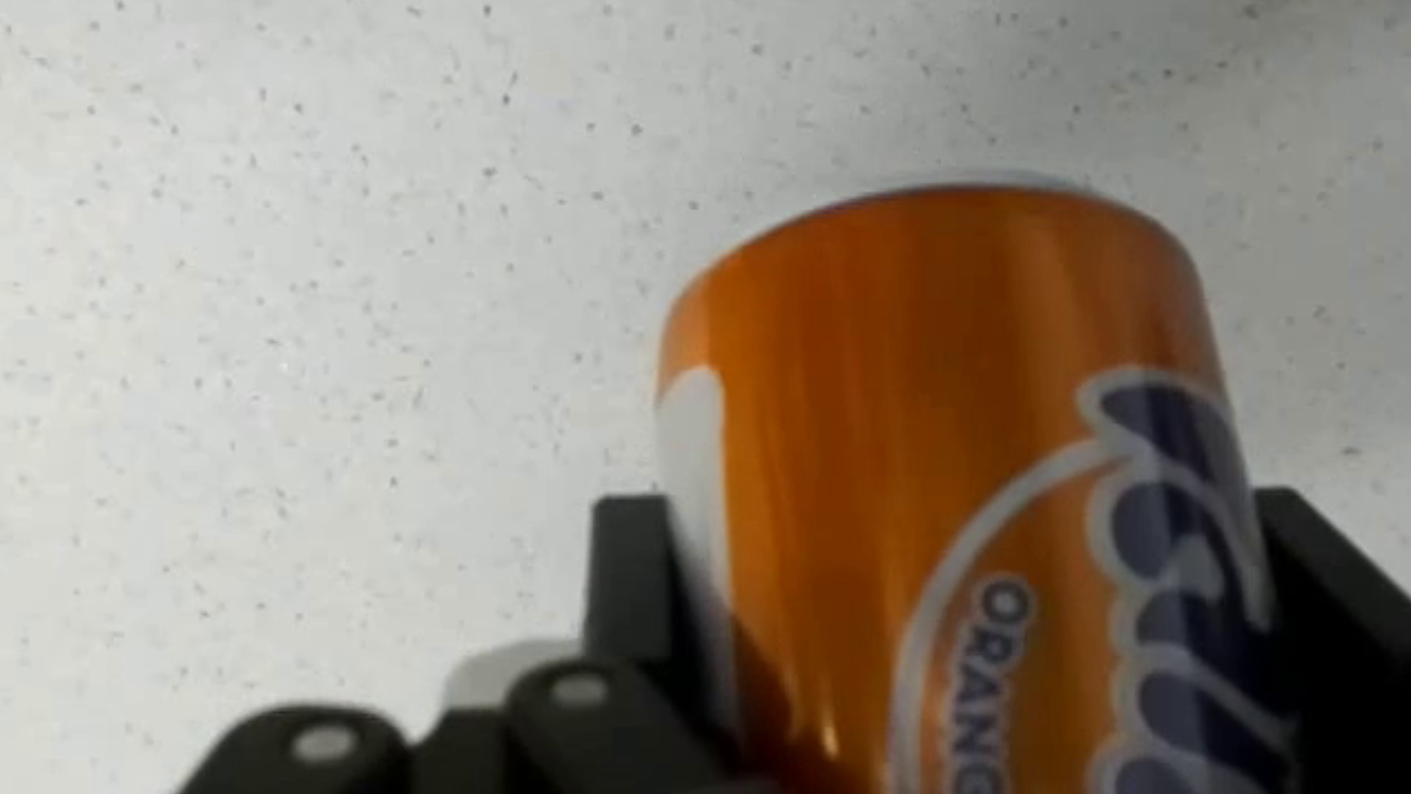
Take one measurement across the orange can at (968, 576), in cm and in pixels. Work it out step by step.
Real span ~ 4.9 cm
Opposite edges: (702, 618), (1259, 531)
Apparent span = sqrt((1259 - 702)**2 + (618 - 531)**2) = 564 px
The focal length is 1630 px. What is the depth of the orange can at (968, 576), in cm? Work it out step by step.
Depth = focal length * real span / apparent span = 1630 * 4.9 / 564 = 14.2 cm
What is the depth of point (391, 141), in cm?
40.8
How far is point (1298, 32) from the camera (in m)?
0.393
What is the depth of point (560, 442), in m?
0.459
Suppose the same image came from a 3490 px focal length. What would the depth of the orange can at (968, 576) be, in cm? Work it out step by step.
Depth = focal length * real span / apparent span = 3490 * 4.9 / 564 = 30.3 cm
